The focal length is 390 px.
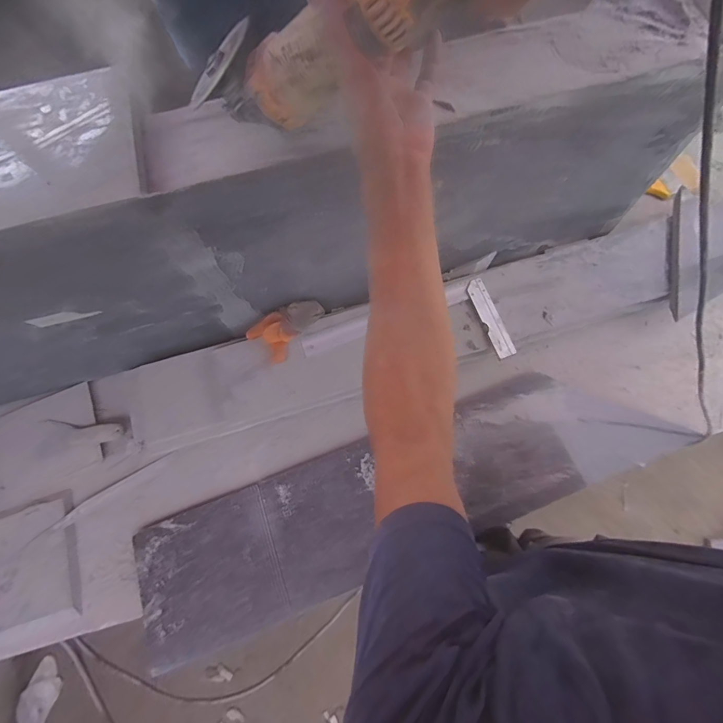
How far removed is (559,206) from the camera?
66.5 centimetres

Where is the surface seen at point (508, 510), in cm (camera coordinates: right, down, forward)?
(25.7, 26.0, 67.4)

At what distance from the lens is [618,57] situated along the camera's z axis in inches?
19.06

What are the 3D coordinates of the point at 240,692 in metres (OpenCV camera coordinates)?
(-0.405, 1.108, 1.323)

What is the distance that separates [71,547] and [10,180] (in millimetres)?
615

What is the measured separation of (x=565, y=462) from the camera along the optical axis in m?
0.70

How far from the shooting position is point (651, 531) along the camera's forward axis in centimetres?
138.0

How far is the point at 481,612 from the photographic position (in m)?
0.22

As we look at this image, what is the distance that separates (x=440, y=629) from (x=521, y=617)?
61 millimetres

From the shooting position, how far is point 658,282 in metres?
0.74

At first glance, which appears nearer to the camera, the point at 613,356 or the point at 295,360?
the point at 295,360

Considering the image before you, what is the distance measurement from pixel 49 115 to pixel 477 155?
1.748 ft

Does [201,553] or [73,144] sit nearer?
[73,144]

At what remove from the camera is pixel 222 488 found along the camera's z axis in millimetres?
693

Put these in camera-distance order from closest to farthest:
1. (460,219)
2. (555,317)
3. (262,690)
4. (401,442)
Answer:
(401,442)
(460,219)
(555,317)
(262,690)

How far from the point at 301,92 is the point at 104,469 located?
29.35 inches

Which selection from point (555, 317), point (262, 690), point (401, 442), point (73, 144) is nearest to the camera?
point (401, 442)

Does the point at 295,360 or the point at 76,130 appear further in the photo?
the point at 295,360

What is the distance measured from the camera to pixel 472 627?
0.672 ft

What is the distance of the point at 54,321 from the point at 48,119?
0.880 ft

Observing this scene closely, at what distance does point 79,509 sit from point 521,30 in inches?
41.46

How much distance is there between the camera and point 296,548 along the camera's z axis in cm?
66.3

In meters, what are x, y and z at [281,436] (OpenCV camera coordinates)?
(-0.149, 0.139, 0.730)
